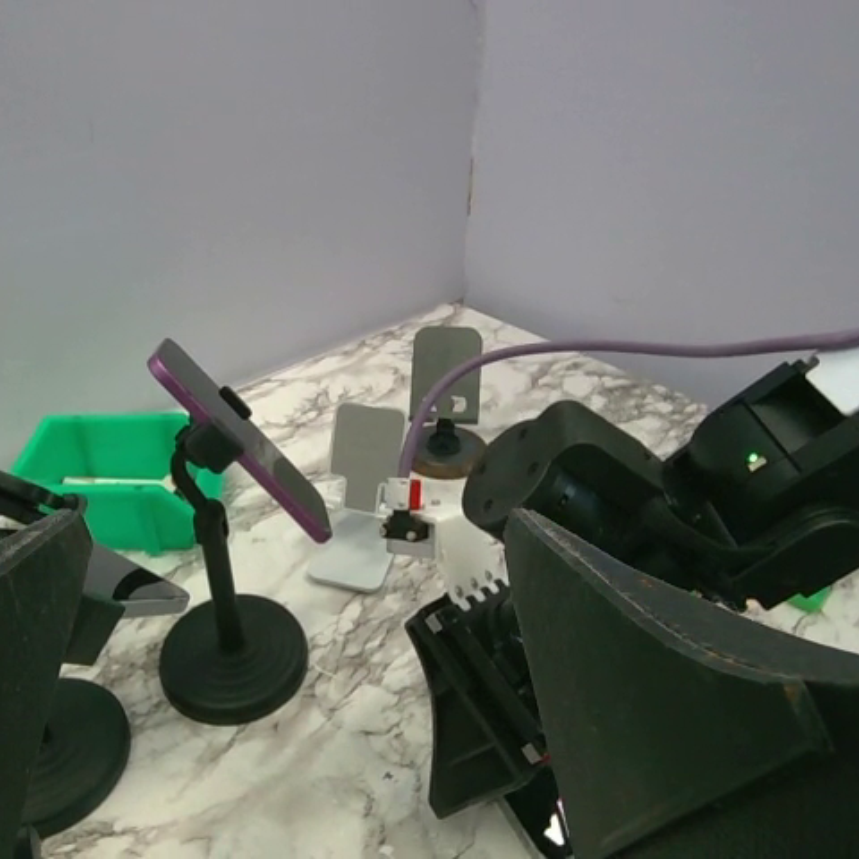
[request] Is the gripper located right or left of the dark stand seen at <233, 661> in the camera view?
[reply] Right
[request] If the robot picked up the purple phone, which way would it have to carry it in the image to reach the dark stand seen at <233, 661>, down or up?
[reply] Down
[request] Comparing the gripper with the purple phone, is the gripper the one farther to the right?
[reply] Yes
